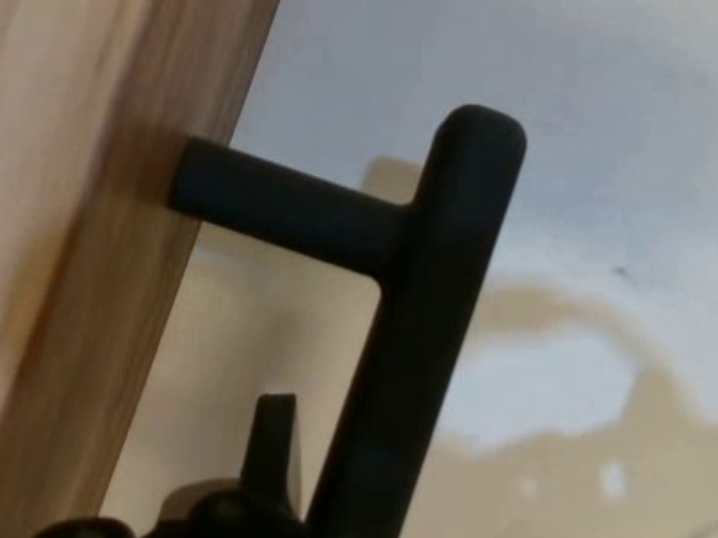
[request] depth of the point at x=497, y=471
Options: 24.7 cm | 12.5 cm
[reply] 24.7 cm
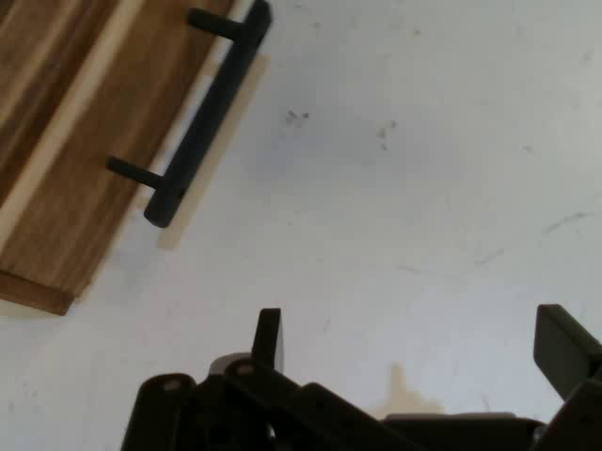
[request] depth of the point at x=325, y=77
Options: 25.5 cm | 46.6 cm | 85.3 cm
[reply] 46.6 cm
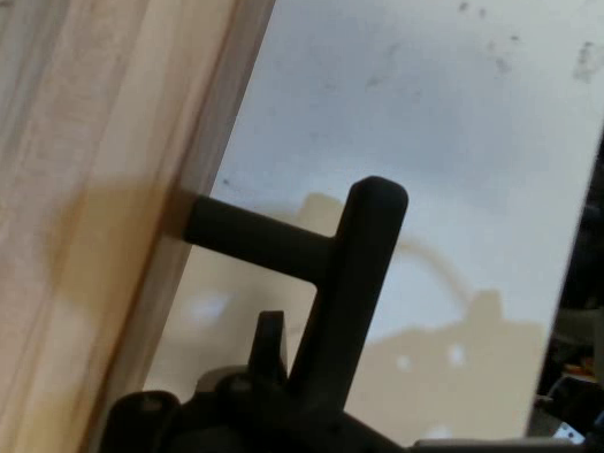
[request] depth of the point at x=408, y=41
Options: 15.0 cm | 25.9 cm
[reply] 25.9 cm
